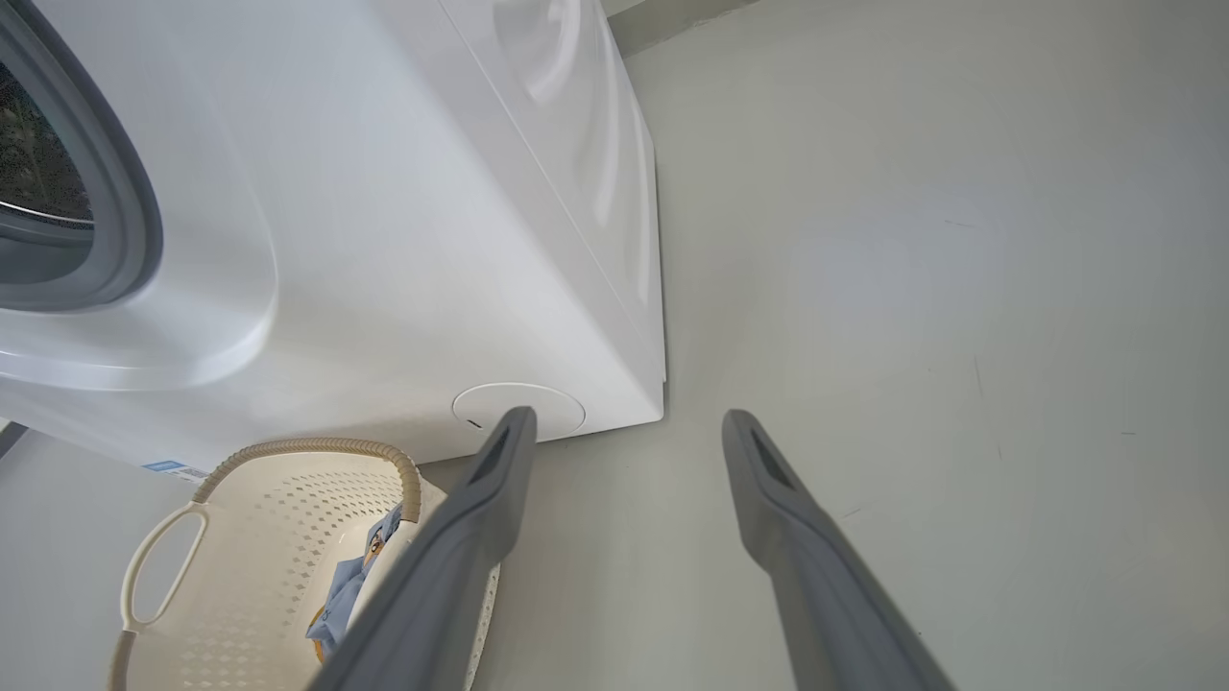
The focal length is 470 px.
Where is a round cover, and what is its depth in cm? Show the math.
Pixel: (557, 409)
Edge pixels: (453, 400), (585, 420)
Apparent span = √((585 − 453)² + (420 − 400)²) = 134 px
Real span ≈ 10.7 cm
Depth = focal length × real span ÷ apparent span = 470 × 10.7 ÷ 134 = 37.5 cm
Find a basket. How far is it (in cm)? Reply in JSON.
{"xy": [259, 500], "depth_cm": 44.7}
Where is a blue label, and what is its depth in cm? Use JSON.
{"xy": [173, 469], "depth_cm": 49.3}
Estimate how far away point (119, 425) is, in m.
0.41
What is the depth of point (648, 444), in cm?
41.6
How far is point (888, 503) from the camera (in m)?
0.32
